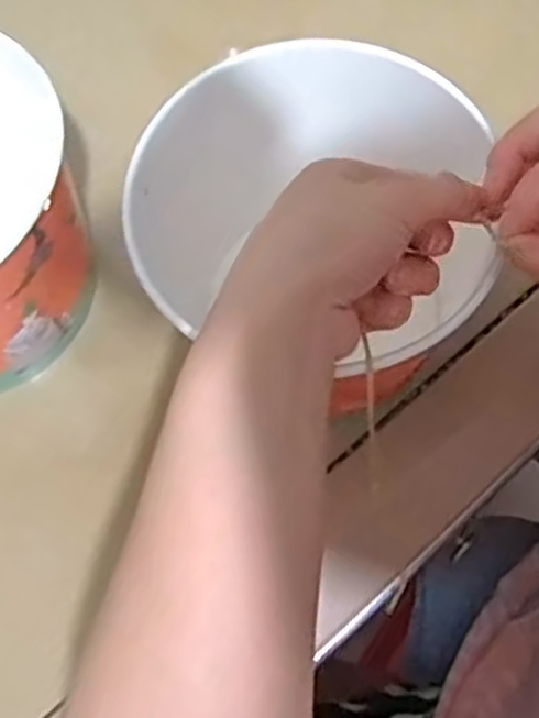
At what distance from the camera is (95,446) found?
45.1cm

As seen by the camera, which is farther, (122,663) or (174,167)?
(174,167)

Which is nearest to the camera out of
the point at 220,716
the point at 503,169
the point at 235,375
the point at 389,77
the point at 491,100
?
the point at 220,716

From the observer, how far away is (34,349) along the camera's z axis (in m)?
0.423

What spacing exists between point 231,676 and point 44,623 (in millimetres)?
224

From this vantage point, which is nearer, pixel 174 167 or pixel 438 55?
pixel 174 167

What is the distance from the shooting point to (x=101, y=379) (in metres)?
0.457

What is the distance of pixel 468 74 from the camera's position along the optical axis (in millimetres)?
537

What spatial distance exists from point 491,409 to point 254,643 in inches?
11.54

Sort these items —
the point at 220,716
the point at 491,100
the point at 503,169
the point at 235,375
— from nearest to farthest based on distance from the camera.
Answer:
the point at 220,716 < the point at 235,375 < the point at 503,169 < the point at 491,100

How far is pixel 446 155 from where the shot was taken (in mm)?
344

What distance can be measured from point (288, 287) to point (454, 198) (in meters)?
0.086

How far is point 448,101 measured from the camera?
1.118ft

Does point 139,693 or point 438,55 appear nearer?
point 139,693

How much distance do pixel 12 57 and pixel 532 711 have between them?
17.18 inches

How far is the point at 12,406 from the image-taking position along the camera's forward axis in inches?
17.49

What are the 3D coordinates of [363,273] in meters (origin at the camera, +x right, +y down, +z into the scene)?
(0.032, -0.030, 0.268)

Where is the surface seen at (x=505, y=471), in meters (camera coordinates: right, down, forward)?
(0.139, 0.064, 0.470)

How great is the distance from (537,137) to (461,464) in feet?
0.779

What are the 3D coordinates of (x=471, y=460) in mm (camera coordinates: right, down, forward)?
(120, 58, 475)

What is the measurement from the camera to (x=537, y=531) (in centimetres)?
71.3

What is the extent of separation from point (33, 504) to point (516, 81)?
0.402 meters

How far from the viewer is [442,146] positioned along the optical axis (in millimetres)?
343
